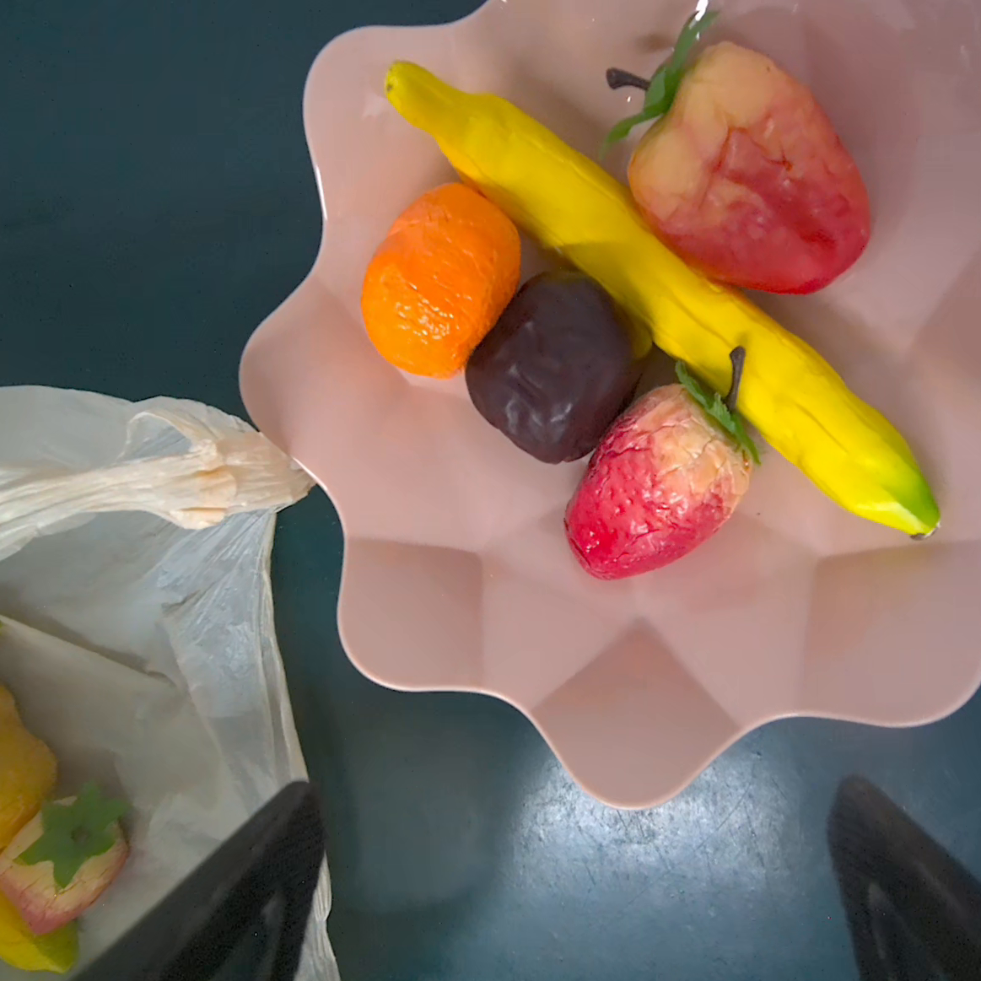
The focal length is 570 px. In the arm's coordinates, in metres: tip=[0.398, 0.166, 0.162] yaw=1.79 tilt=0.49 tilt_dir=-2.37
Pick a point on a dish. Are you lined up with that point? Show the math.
Dish: pixel (660, 700)
Going straight down, the gripper lands at: (648, 613)
Gap right in the image ~ 0.006 m
Gap up in the image ~ -0.022 m
Image right, in the arm's axes = (cos(yaw), sin(yaw)) = (cos(1.79), sin(1.79)) = (-0.217, 0.976)
Image up, in the arm's axes = (-sin(yaw), cos(yaw)) = (-0.976, -0.217)
Move = gap right * image right + gap up * image up = 0.006 * (-0.217, 0.976) + (-0.022) * (-0.976, -0.217) = (0.020, 0.011) m
Goal = tip + move = (0.398, 0.166) + (0.020, 0.011) = (0.418, 0.177) m
Length of the move = sqrt(0.020**2 + 0.011**2) = 0.023 m
Lined up (within 0.02 m)? 0.023 >= 0.02, so no
